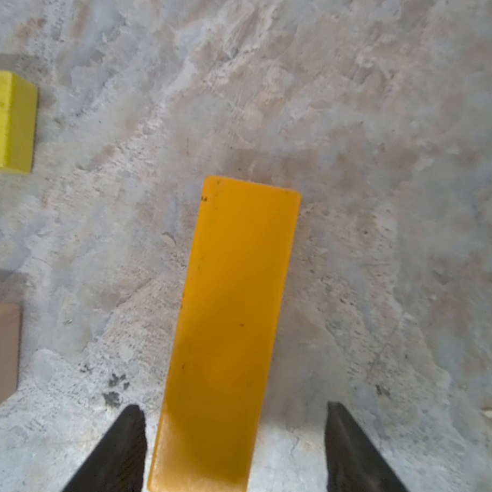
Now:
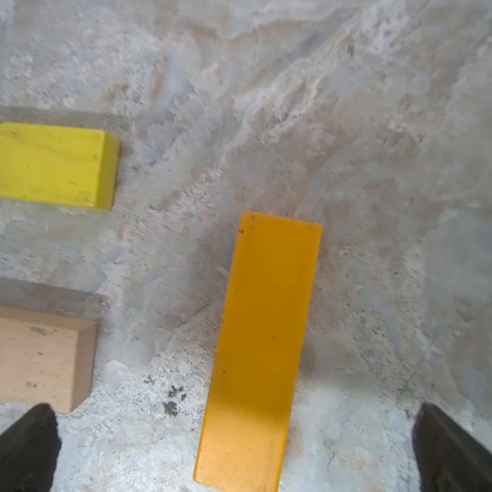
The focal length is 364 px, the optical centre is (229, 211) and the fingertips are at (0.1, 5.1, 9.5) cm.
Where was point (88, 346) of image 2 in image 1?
[8, 334]
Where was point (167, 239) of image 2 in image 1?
[100, 204]
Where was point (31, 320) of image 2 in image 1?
out of view
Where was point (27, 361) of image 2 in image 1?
out of view
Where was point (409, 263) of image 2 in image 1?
[380, 220]
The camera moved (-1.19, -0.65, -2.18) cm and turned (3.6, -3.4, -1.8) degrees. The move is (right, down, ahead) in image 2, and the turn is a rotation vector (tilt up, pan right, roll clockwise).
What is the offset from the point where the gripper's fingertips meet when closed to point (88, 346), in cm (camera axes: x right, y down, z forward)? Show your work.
Match in image 1: (8, 334)
Lens distortion: small
With the camera's turn undone = (8, 334) rotated by (-3.6, 3.4, 1.8) degrees = (28, 349)
Shift in x = 28 - 88 = -60 px
Pixels from centre = 28 - 229 = -201 px
Depth = (focal length * move right - pixels from centre * move ahead) / shift = (364 * (-1.19) - (-201) * (-2.18)) / (-60) = (-433.16 - 438.18) / (-60) = -871.34 / (-60) = 14.5 cm
Right of the camera ~ -5.6 cm
Down from the camera ~ 5.0 cm
Offset = (right, down, depth) - fingertips = (-5.6, 5.0, 14.5) - (0.1, 5.1, 9.5) = (-5.7, -0.1, 5.0) cm
Would closing now pinch that exact spot? no
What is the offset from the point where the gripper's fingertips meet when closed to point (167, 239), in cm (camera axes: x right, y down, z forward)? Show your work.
Match in image 1: (100, 204)
Lens distortion: small
With the camera's turn undone = (100, 204) rotated by (-3.6, 3.4, 1.8) degrees = (124, 223)
Shift in x = 124 - 167 = -43 px
Pixels from centre = 124 - 229 = -105 px
Depth = (focal length * move right - pixels from centre * move ahead) / shift = (364 * (-1.19) - (-105) * (-2.18)) / (-43) = (-433.16 - 228.9) / (-43) = -662.06 / (-43) = 15.4 cm
Right of the camera = (x - centre x) * depth / focal length = (167 - 229) * 15.4 / 364 = -2.6 cm
Down from the camera = (y - centre y) * depth / focal length = (239 - 211) * 15.4 / 364 = 1.2 cm
Offset = (right, down, depth) - fingertips = (-2.6, 1.2, 15.4) - (0.1, 5.1, 9.5) = (-2.7, -3.9, 5.9) cm
Would closing now pinch that exact spot? no
